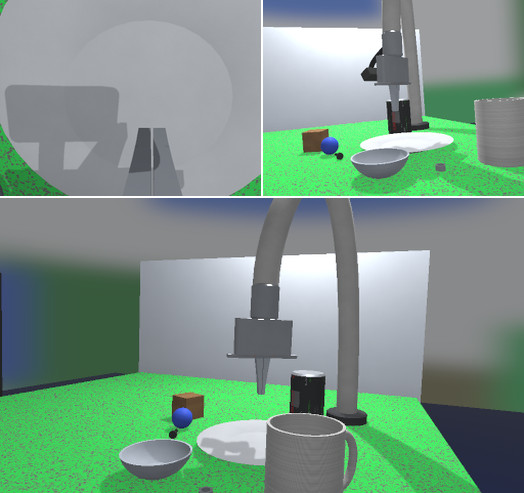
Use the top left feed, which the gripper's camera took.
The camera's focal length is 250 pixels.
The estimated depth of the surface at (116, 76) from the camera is eighteen centimetres.
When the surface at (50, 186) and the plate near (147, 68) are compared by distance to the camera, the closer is the plate near (147, 68).
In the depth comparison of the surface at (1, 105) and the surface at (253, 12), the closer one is the surface at (253, 12).
